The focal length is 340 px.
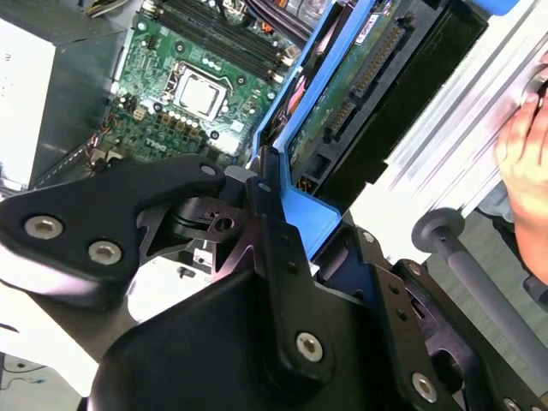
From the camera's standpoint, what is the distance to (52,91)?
26.4 cm

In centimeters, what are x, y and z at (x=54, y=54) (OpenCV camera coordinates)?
(-15.9, -10.8, 24.3)

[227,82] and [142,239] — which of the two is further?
[227,82]

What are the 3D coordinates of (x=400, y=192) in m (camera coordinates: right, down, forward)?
(0.185, -0.016, 0.493)

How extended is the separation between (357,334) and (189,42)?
370mm

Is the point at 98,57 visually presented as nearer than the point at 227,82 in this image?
Yes

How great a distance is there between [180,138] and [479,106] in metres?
0.38

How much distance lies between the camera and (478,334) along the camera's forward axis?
99 mm

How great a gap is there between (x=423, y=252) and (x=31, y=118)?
53.9 centimetres

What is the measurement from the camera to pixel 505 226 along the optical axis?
2.977 feet

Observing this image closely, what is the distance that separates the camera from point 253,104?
40.4 cm

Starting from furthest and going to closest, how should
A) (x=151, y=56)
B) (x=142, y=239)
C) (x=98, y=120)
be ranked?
(x=98, y=120), (x=151, y=56), (x=142, y=239)

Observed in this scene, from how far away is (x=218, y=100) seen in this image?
1.304 ft

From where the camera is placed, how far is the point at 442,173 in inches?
18.88

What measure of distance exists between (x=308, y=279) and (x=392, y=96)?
0.07 metres

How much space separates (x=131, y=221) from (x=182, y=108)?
35.2 centimetres

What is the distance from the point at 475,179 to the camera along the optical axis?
0.48 metres

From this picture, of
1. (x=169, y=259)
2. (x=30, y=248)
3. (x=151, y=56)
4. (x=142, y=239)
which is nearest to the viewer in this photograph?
(x=30, y=248)

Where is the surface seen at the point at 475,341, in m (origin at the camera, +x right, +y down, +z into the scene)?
(0.057, 0.039, 0.095)

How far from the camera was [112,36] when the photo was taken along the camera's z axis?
33.6 cm

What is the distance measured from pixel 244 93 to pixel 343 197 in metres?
0.30

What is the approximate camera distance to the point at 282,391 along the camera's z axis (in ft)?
0.20
